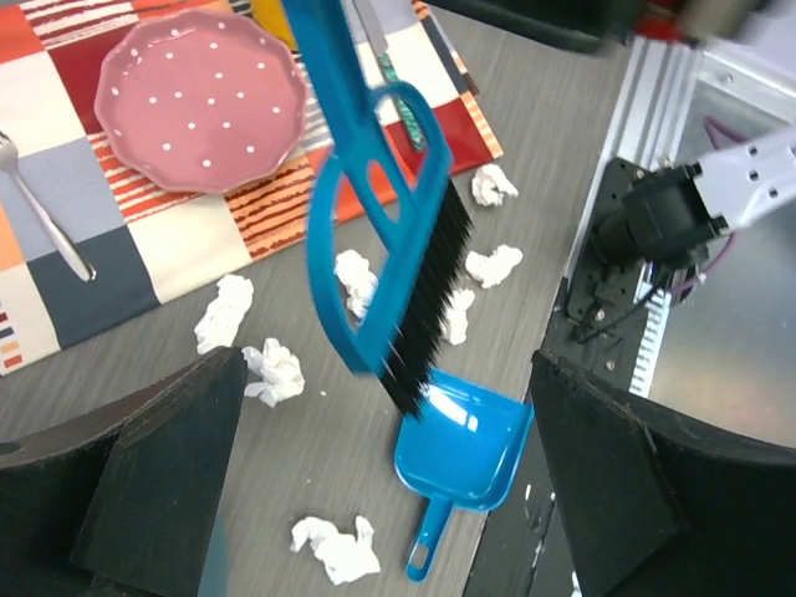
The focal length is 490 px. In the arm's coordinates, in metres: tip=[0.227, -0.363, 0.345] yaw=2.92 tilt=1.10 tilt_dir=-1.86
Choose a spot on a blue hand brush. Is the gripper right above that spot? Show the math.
Blue hand brush: at (393, 342)
Going straight down, the gripper lands at: (388, 361)
Error right in the image ≈ 0.001 m
Error up in the image ≈ 0.005 m
Image right, in the arm's axes = (cos(yaw), sin(yaw)) = (cos(2.92), sin(2.92)) = (-0.976, 0.220)
Image up, in the arm's axes = (-sin(yaw), cos(yaw)) = (-0.220, -0.976)
Move = error right × image right + error up × image up = 0.001 × (-0.976, 0.220) + 0.005 × (-0.220, -0.976) = (-0.002, -0.005) m
Target = tip + move = (0.227, -0.363) + (-0.002, -0.005) = (0.225, -0.368) m
Length of the move = √((-0.002)² + (-0.005)²) = 0.005 m
Lined up (within 0.02 m)? 0.005 < 0.02, so yes
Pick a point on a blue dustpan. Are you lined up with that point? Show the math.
Blue dustpan: at (457, 454)
Going straight down, the gripper lands at: (388, 361)
Error right in the image ≈ 0.110 m
Error up in the image ≈ -0.058 m
Image right, in the arm's axes = (cos(yaw), sin(yaw)) = (cos(2.92), sin(2.92)) = (-0.976, 0.220)
Image up, in the arm's axes = (-sin(yaw), cos(yaw)) = (-0.220, -0.976)
Move = error right × image right + error up × image up = 0.110 × (-0.976, 0.220) + (-0.058) × (-0.220, -0.976) = (-0.095, 0.081) m
Target = tip + move = (0.227, -0.363) + (-0.095, 0.081) = (0.132, -0.282) m
Length of the move = √((-0.095)² + 0.081²) = 0.125 m
Lined up (within 0.02 m)? 0.125 ≥ 0.02, so no
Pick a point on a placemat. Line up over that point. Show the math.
Placemat: at (156, 245)
Going straight down, the gripper lands at: (388, 361)
Error right in the image ≈ -0.180 m
Error up in the image ≈ 0.136 m
Image right, in the arm's axes = (cos(yaw), sin(yaw)) = (cos(2.92), sin(2.92)) = (-0.976, 0.220)
Image up, in the arm's axes = (-sin(yaw), cos(yaw)) = (-0.220, -0.976)
Move = error right × image right + error up × image up = -0.180 × (-0.976, 0.220) + 0.136 × (-0.220, -0.976) = (0.146, -0.172) m
Target = tip + move = (0.227, -0.363) + (0.146, -0.172) = (0.373, -0.535) m
Length of the move = √(0.146² + (-0.172)²) = 0.226 m
Lined up already (within 0.02 m)? 0.226 ≥ 0.02, so no
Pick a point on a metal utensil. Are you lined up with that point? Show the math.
Metal utensil: at (83, 270)
Going straight down, the gripper lands at: (388, 361)
Error right in the image ≈ -0.240 m
Error up in the image ≈ 0.108 m
Image right, in the arm's axes = (cos(yaw), sin(yaw)) = (cos(2.92), sin(2.92)) = (-0.976, 0.220)
Image up, in the arm's axes = (-sin(yaw), cos(yaw)) = (-0.220, -0.976)
Move = error right × image right + error up × image up = -0.240 × (-0.976, 0.220) + 0.108 × (-0.220, -0.976) = (0.210, -0.158) m
Target = tip + move = (0.227, -0.363) + (0.210, -0.158) = (0.437, -0.521) m
Length of the move = √(0.210² + (-0.158)²) = 0.263 m
Lined up (within 0.02 m)? 0.263 ≥ 0.02, so no
